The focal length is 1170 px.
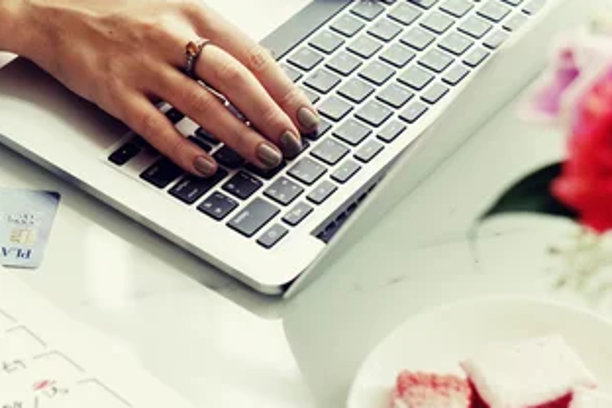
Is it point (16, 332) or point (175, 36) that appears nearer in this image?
point (16, 332)

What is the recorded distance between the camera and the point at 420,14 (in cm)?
88

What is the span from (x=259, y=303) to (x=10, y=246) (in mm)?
164

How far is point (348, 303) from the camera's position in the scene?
71 centimetres

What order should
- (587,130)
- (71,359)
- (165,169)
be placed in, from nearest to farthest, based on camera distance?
(587,130) → (71,359) → (165,169)

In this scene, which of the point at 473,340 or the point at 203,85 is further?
the point at 203,85

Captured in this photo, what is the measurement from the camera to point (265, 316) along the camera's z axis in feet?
2.30

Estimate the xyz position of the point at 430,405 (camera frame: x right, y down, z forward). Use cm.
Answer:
(6, 10, 61)

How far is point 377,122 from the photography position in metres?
0.79

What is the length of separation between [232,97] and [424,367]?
0.23 m

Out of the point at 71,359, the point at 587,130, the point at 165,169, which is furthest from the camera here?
the point at 165,169

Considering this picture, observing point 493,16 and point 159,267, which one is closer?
point 159,267

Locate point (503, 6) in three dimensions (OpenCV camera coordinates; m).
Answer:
(0.15, -0.15, 0.88)

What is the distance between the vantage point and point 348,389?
26.2 inches

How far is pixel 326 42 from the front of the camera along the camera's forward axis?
2.81ft

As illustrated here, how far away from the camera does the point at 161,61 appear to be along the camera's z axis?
0.80 meters

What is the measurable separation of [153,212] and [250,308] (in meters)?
0.09

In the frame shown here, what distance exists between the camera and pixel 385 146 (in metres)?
0.78

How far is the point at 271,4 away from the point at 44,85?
189 mm

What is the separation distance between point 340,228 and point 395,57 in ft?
0.61

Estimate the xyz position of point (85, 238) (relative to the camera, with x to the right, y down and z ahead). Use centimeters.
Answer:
(-14, 2, 74)

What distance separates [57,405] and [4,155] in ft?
0.78

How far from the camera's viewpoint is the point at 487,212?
1.45ft
